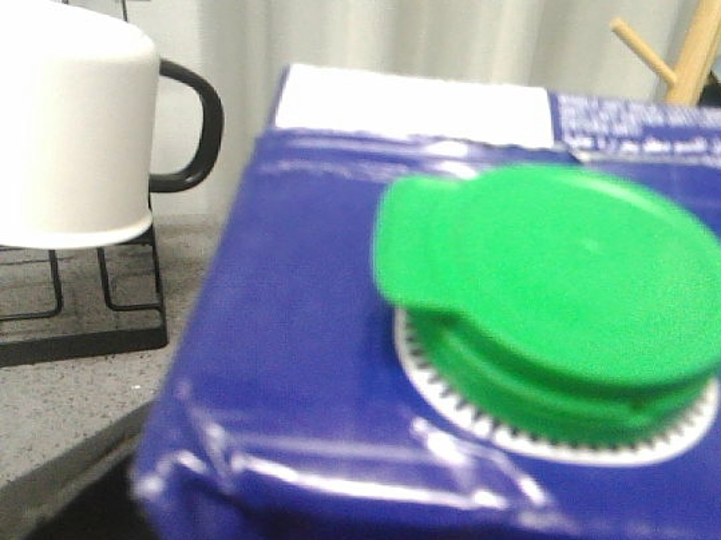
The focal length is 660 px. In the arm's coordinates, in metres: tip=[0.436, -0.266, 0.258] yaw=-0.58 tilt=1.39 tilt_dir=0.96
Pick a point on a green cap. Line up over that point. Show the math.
Green cap: pixel (569, 297)
Where the gripper would land: (426, 481)
Gap right in the picture ~ -0.001 m
Gap up in the picture ~ -0.035 m, ignoring height (the point only appears above the landing spot because of the viewpoint)
Picture right, in the arm's axes = (cos(yaw), sin(yaw)) = (cos(-0.58), sin(-0.58)) = (0.836, -0.548)
Picture up, in the arm's axes = (-sin(yaw), cos(yaw)) = (0.548, 0.836)
Move = gap right * picture right + gap up * picture up = -0.001 * (0.836, -0.548) + (-0.035) * (0.548, 0.836) = (-0.020, -0.029) m
Target = tip + move = (0.436, -0.266) + (-0.020, -0.029) = (0.416, -0.295) m
Length of the move = sqrt((-0.020)**2 + (-0.029)**2) = 0.035 m
Lined up before the move (within 0.02 m)? 0.035 >= 0.02, so no
